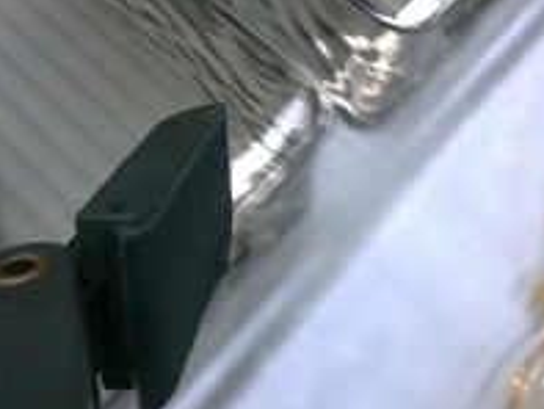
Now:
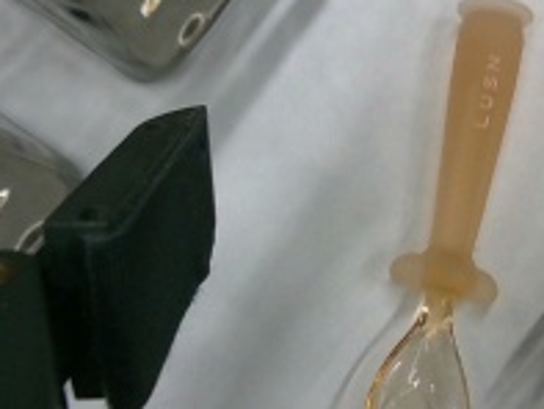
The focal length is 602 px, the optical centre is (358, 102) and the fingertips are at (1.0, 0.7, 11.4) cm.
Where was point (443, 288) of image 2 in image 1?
out of view
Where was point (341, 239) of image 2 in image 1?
[494, 266]
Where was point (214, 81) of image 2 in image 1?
[406, 136]
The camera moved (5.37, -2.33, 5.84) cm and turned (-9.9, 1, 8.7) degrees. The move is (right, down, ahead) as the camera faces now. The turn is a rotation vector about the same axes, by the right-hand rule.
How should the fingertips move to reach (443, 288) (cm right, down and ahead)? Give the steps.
In image 1: out of view, so can't triangulate
Depth by eye ≈ 14.9 cm
Right of the camera = (x - centre x) · depth / focal length = (443 - 358) · 14.9 / 602 = 2.1 cm
Down from the camera = (y - centre y) · depth / focal length = (288 - 102) · 14.9 / 602 = 4.6 cm
From the fingertips = (right, down, depth) - fingertips = (2.1, 4.6, 14.9) - (1.0, 0.7, 11.4) = (1.1, 3.9, 3.5) cm
Is that point where the fingertips would close? no
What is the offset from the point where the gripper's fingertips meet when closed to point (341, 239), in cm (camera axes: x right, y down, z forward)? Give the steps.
In image 1: (494, 266)
Lens distortion: small
Corrected for the turn = (494, 266) rotated by (9.9, -1, -8.7) degrees = (494, 138)
Disparity in x = 494 - 341 = 153 px
Pixels from centre = 494 - 358 = 136 px
Depth = (focal length · move right - pixels from centre · move ahead) / disparity = (602 · 5.37 - 136 · 5.84) / 153 = (3232.74 - 794.24) / 153 = 2438.5 / 153 = 15.9 cm
Right of the camera = (x - centre x) · depth / focal length = (341 - 358) · 15.9 / 602 = -0.4 cm
Down from the camera = (y - centre y) · depth / focal length = (239 - 102) · 15.9 / 602 = 3.6 cm
From the fingertips = (right, down, depth) - fingertips = (-0.4, 3.6, 15.9) - (1.0, 0.7, 11.4) = (-1.4, 2.9, 4.5) cm
Is that point where the fingertips would close? no
